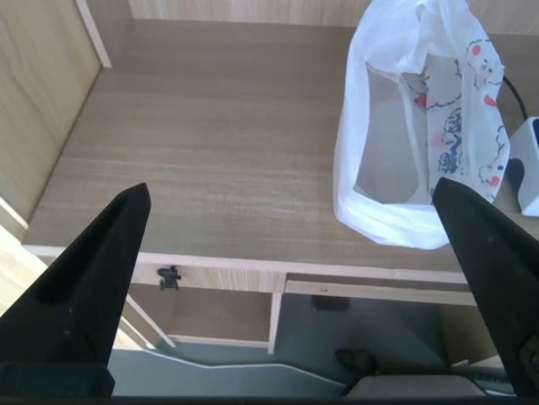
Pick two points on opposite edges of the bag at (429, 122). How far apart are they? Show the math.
True size ≈ 17.5 cm
Opposite edges: (342, 113), (505, 131)
Size in the image = sqrt((505 - 342)^2 + (131 - 113)^2) = 164 px
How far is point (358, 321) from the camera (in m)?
1.060
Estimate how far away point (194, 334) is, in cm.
92.9
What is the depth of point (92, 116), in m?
0.531
